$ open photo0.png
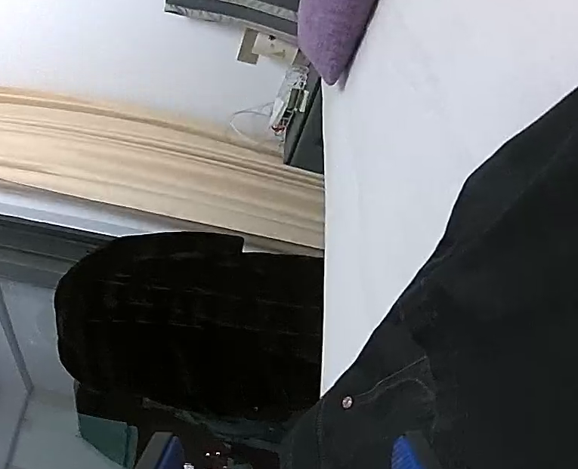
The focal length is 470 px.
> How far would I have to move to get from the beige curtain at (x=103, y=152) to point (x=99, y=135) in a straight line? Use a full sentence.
The distance separating the beige curtain at (x=103, y=152) and point (x=99, y=135) is roughly 13 cm.
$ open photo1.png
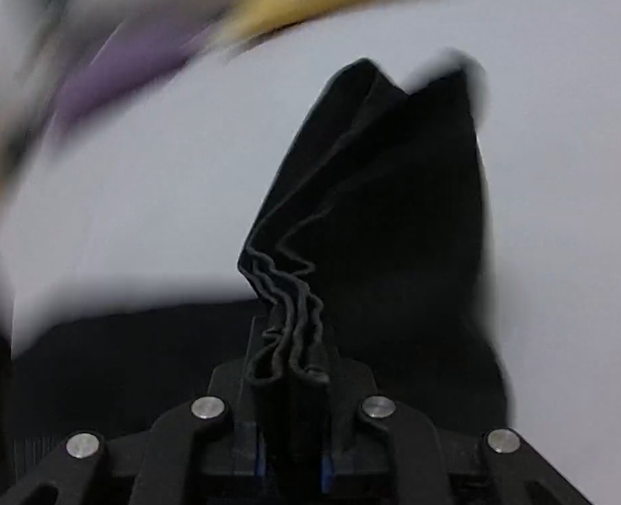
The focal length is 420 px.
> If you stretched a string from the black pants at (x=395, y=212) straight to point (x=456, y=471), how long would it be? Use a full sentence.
The vector from the black pants at (x=395, y=212) to point (x=456, y=471) has a length of 10 cm.
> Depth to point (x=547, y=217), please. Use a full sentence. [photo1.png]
Measured from the camera, point (x=547, y=217) is 22 cm away.
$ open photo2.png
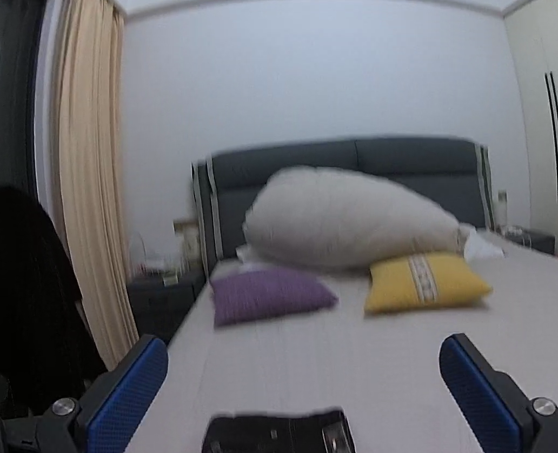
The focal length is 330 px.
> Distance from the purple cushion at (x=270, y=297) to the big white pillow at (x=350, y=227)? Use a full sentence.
The estimated distance from the purple cushion at (x=270, y=297) to the big white pillow at (x=350, y=227) is 51 cm.
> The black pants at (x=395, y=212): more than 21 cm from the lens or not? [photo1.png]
No
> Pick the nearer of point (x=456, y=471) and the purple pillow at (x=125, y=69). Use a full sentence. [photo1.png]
Between the purple pillow at (x=125, y=69) and point (x=456, y=471), the nearer to the camera turns out to be point (x=456, y=471).
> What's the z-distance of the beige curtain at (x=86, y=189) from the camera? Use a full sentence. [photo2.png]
The beige curtain at (x=86, y=189) sits 190 cm from the camera.
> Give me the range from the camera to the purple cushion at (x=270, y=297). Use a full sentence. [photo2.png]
The purple cushion at (x=270, y=297) appears at a camera distance of 113 cm.
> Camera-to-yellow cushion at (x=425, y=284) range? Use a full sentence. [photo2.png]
The depth of the yellow cushion at (x=425, y=284) is 97 cm.
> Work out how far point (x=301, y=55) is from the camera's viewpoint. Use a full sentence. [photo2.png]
Measured from the camera, point (x=301, y=55) is 221 cm away.
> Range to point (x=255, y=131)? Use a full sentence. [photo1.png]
Seen from the camera, point (x=255, y=131) lies at a depth of 42 cm.
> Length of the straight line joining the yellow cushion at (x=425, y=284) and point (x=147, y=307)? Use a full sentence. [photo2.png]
In the real scene, the yellow cushion at (x=425, y=284) and point (x=147, y=307) are separated by 179 cm, point to point.
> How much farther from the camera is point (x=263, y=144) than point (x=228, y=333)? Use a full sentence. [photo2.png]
The depth of point (x=263, y=144) minus the depth of point (x=228, y=333) comes out to 129 cm.
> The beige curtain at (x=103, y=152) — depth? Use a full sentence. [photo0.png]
The range from the camera to the beige curtain at (x=103, y=152) is 208 cm.
